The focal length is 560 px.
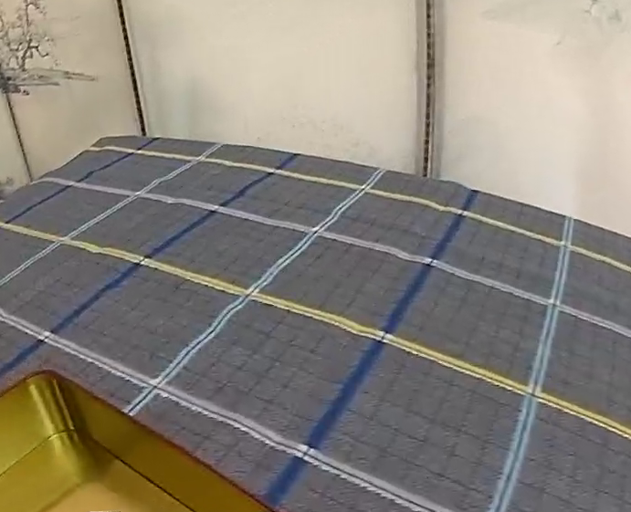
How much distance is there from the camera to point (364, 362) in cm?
34.2

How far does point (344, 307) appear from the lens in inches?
15.45

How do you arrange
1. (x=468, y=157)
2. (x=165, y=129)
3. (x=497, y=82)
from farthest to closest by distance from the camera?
1. (x=165, y=129)
2. (x=468, y=157)
3. (x=497, y=82)

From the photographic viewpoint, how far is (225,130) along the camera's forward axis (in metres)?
0.882

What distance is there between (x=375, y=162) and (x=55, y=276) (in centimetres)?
49.2

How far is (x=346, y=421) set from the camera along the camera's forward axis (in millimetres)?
300

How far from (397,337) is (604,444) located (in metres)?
0.151

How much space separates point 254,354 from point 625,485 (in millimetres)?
240

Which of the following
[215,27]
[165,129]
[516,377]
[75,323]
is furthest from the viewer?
[165,129]

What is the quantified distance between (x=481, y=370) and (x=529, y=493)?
0.312ft

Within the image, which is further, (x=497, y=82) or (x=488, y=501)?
(x=497, y=82)

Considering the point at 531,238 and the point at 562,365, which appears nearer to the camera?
the point at 562,365

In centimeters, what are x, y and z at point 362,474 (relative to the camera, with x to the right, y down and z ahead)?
(2.7, 10.8, 27.0)

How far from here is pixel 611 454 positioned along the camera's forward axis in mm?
283

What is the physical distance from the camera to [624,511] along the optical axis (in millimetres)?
248

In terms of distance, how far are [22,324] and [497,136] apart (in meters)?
0.591

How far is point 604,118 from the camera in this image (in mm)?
611

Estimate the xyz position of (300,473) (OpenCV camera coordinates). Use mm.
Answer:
(-5, 108, 268)

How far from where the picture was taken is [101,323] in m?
0.376

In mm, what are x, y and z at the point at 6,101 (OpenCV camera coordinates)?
(-696, -404, 1164)

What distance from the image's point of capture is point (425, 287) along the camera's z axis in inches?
16.47

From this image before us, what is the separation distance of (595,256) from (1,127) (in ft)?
4.245

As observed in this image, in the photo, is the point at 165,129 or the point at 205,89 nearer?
the point at 205,89
